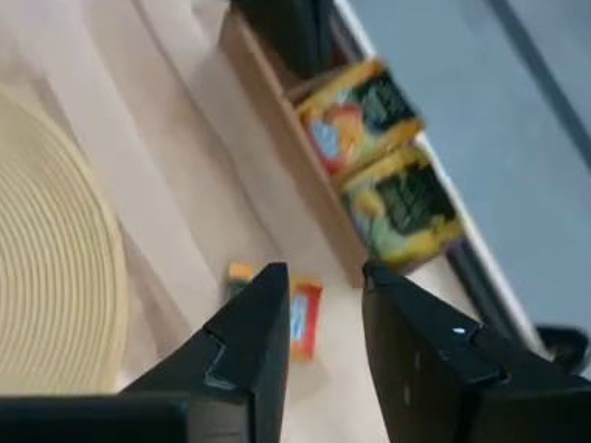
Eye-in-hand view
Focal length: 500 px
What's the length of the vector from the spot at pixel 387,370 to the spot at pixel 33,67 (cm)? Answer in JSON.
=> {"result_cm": 39.0}
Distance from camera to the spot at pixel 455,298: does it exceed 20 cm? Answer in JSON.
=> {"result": true}
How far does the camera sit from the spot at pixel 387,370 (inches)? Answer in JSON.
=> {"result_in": 3.6}
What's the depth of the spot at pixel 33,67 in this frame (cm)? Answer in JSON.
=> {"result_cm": 38.0}
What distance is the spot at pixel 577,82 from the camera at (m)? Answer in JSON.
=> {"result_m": 1.636}
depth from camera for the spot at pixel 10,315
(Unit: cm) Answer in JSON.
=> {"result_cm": 34.3}
